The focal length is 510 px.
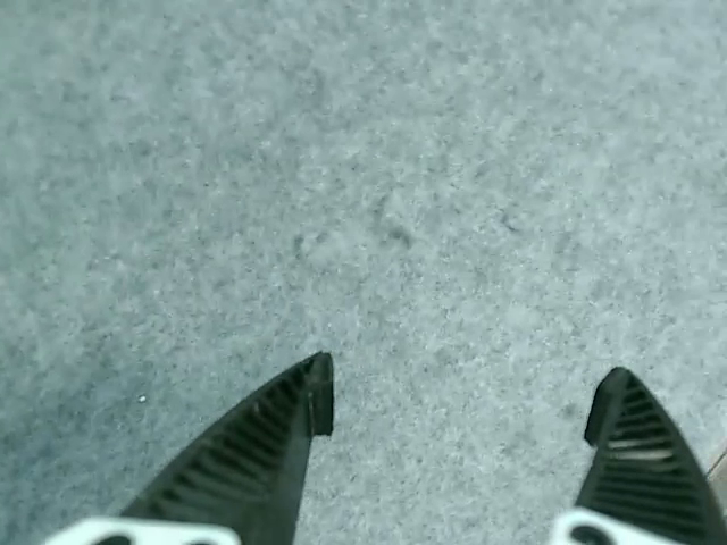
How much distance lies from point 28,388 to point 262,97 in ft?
0.478

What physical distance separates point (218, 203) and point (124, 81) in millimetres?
63

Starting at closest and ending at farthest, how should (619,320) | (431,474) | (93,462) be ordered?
(93,462), (431,474), (619,320)

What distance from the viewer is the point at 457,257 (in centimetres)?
22.5

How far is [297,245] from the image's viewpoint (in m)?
0.214

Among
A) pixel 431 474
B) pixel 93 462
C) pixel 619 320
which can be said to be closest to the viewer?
pixel 93 462

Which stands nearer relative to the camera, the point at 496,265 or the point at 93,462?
the point at 93,462

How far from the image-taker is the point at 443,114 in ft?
0.761

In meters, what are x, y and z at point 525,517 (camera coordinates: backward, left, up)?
(-0.216, -0.062, -0.103)

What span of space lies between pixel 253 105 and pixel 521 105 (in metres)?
0.122

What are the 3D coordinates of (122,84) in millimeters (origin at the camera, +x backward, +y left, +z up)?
(-210, 104, 77)

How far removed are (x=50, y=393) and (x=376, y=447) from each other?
0.125 metres

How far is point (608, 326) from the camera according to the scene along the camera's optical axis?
0.233 m

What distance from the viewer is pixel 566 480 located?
221 millimetres

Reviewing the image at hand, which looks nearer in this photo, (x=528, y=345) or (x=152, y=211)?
(x=152, y=211)

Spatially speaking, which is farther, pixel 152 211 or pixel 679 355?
pixel 679 355

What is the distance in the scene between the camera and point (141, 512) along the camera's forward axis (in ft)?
0.254

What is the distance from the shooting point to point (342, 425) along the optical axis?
208 mm

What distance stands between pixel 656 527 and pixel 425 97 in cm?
19.6

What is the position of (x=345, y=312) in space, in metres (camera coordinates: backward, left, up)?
(-0.214, 0.013, -0.017)

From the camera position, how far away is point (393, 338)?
21.6 centimetres

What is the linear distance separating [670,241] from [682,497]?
192 mm

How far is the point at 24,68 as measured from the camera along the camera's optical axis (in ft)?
0.671
